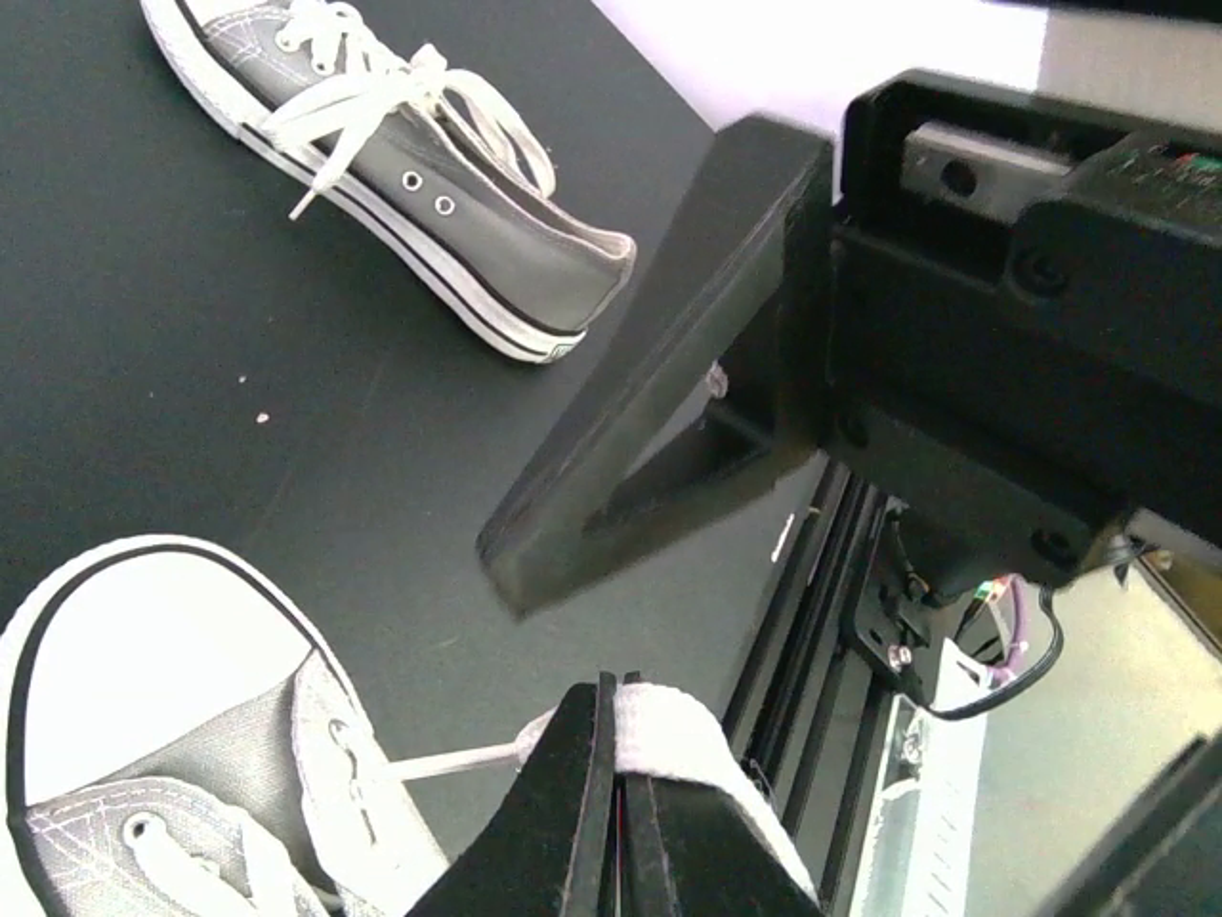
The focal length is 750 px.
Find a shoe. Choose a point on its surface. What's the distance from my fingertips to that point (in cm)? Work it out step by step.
Where the fingertips would meet: at (617, 723), depth ≈ 9.6 cm
Shoe: at (409, 144), depth ≈ 32.5 cm
Ahead = object depth - fingertip depth = 32.5 - 9.6 = 22.9 cm
Right of the fingertips ≈ -8.9 cm
Down from the fingertips ≈ -17.2 cm
Total distance = sqrt(ahead^2 + right^2 + down^2) = sqrt(22.9^2 + (-8.9)^2 + (-17.2)^2) = 30.0 cm
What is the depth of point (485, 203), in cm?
33.1
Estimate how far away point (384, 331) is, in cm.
33.3
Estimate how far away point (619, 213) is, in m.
0.494
